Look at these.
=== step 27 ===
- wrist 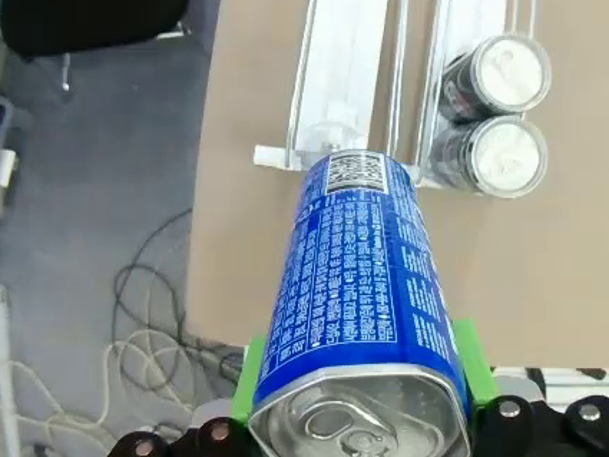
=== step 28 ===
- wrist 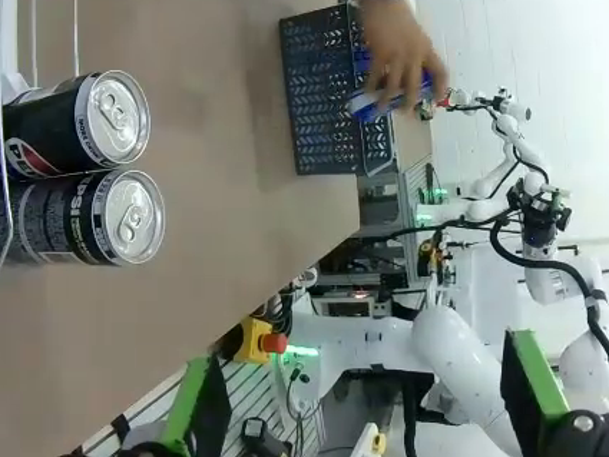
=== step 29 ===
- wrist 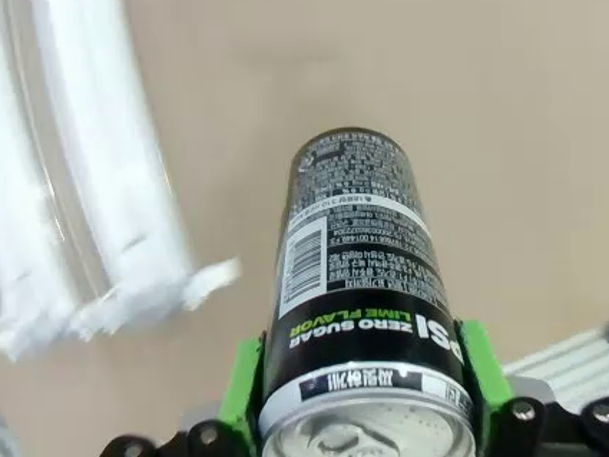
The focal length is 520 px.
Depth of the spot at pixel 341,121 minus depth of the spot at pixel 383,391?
31 cm
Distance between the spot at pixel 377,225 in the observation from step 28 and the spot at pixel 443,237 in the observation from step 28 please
52 cm
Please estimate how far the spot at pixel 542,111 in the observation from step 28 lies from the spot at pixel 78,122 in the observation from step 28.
421 cm
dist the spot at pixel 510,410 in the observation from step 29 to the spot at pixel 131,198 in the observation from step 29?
38 cm
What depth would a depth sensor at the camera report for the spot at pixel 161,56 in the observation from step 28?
55 cm
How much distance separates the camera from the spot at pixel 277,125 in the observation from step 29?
41 cm
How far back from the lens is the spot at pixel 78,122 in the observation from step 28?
26 cm
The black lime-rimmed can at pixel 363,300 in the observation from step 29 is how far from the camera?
12 cm
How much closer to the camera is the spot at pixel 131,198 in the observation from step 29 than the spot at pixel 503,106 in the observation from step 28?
76 cm
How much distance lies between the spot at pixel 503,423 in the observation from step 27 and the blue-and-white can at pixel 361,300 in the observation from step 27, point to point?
4 cm
